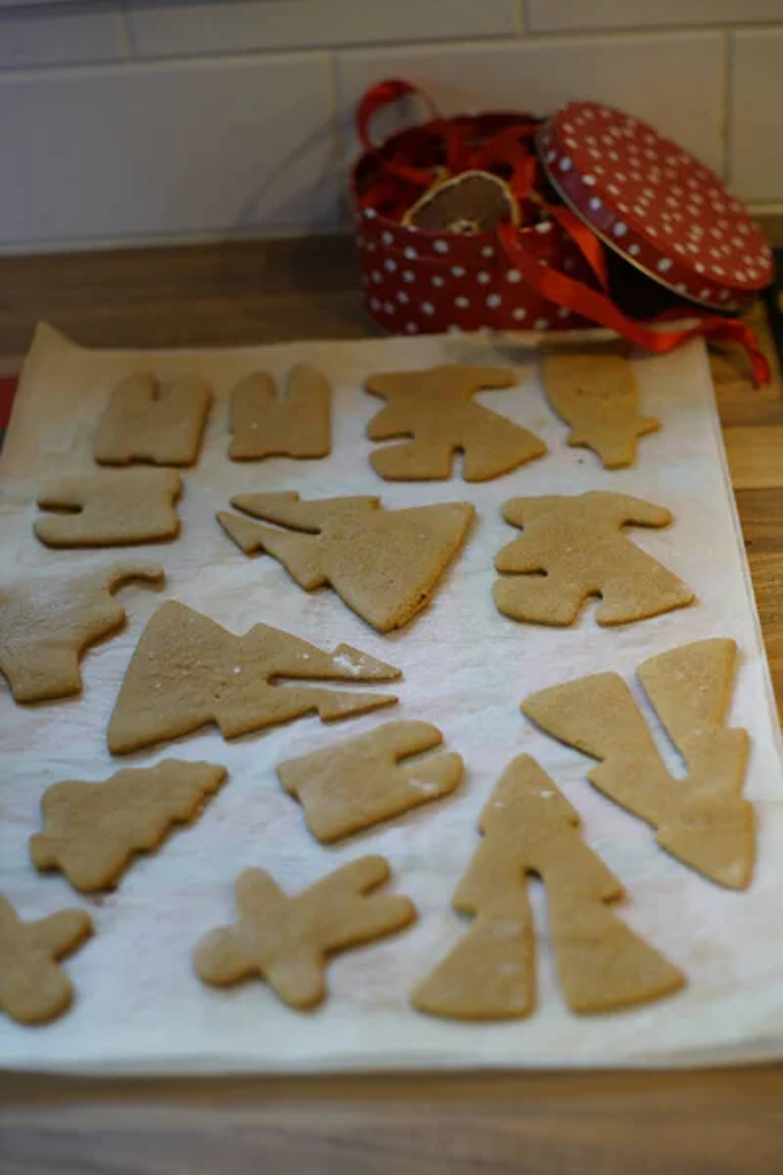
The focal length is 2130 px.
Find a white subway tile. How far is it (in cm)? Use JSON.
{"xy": [560, 77], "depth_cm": 112.8}
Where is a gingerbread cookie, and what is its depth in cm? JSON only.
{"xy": [231, 680], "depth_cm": 90.6}
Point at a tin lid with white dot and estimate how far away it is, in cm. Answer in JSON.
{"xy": [654, 204], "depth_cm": 105.7}
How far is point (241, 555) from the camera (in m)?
0.98
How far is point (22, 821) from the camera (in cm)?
86.2
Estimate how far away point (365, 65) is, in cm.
112.9
